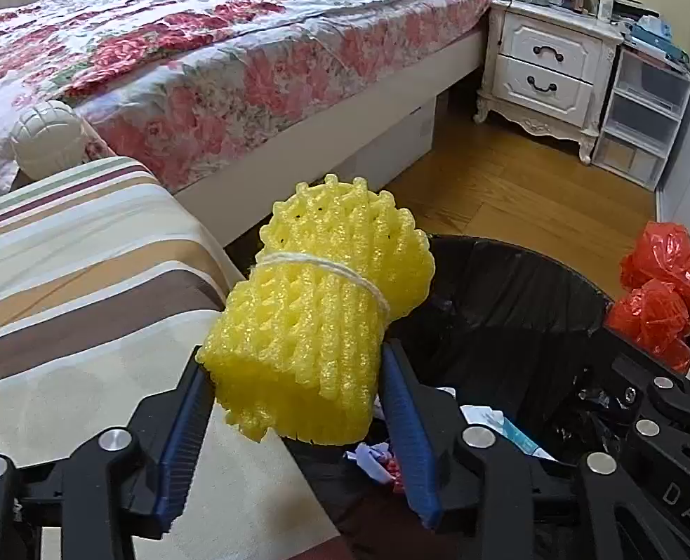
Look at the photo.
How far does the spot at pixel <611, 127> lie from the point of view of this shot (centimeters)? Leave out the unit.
139.1
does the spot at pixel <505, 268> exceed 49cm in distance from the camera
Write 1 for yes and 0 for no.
0
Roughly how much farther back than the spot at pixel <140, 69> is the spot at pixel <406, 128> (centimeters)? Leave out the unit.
78.3
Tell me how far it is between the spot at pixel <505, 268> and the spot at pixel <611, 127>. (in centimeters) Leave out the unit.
152.3
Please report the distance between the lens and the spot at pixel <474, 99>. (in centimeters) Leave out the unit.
180.8
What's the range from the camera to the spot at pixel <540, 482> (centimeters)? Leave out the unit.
7.1
